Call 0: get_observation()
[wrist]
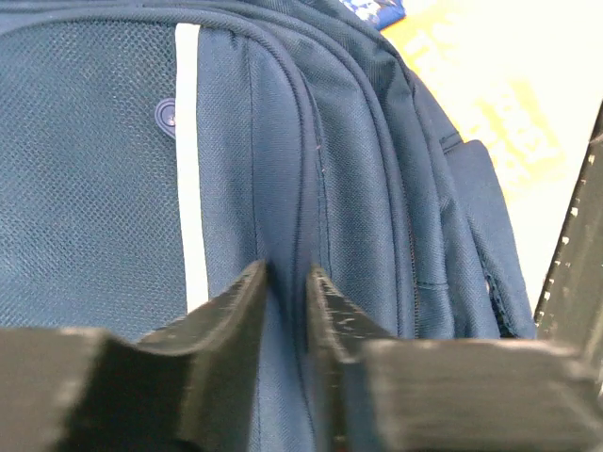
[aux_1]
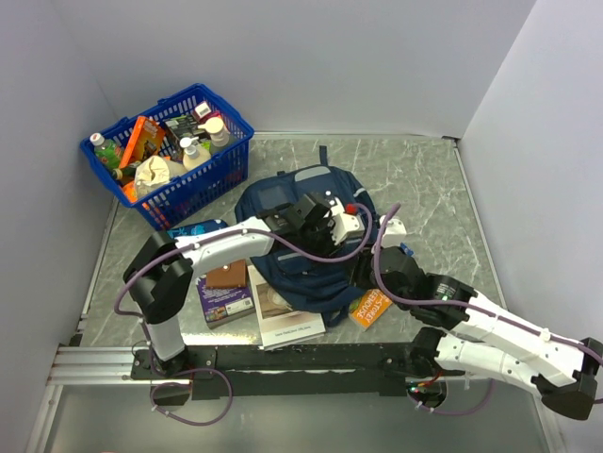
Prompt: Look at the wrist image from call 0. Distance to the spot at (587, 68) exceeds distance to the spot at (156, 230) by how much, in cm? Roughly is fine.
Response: 8

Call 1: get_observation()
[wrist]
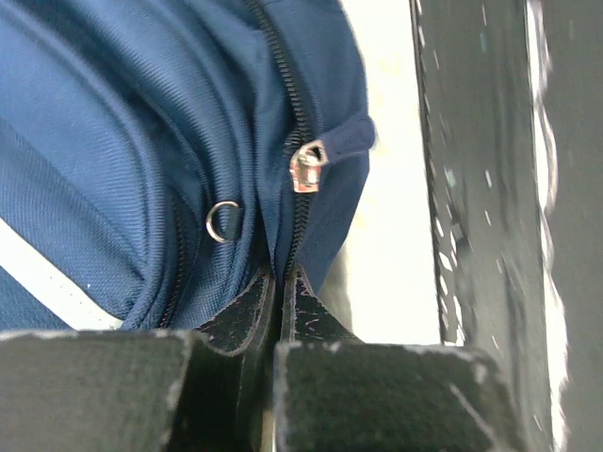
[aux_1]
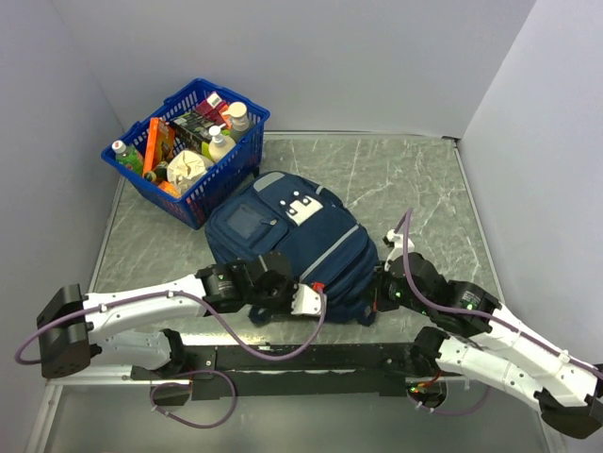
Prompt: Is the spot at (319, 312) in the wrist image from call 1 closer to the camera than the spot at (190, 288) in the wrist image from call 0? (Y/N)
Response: Y

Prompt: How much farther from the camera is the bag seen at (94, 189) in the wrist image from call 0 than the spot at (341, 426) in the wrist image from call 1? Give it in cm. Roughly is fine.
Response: 13

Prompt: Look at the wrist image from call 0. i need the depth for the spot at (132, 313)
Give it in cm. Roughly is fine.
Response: 16

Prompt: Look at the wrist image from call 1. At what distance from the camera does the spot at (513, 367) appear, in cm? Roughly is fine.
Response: 24

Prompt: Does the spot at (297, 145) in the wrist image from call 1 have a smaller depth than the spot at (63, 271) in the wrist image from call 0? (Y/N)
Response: Y

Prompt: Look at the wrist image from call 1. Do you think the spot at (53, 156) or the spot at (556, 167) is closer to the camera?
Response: spot at (53, 156)

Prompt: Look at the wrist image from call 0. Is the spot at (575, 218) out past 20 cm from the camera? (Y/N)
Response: Y

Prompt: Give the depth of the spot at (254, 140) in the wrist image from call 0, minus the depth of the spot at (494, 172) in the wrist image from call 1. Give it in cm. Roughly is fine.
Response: -7

